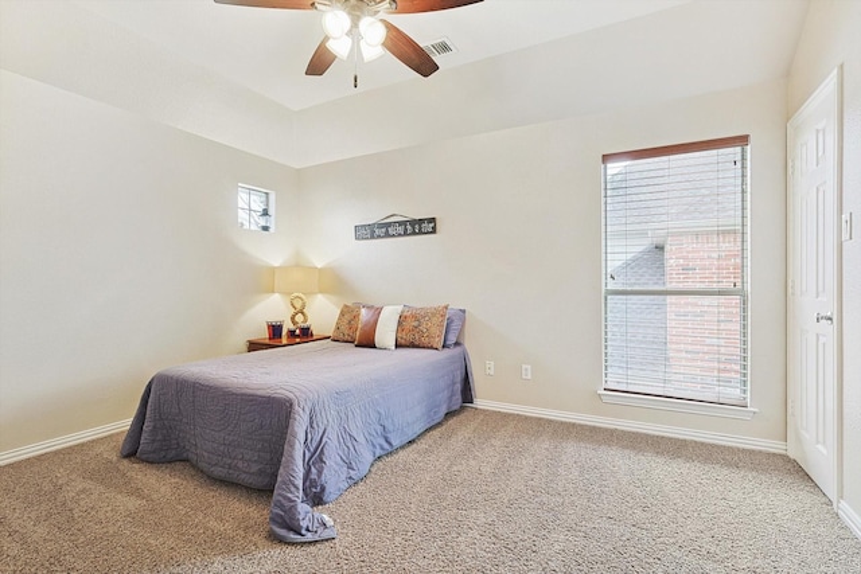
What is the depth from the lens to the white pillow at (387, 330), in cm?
347.3
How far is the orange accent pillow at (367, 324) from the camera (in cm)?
353.1
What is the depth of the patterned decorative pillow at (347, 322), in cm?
380.7
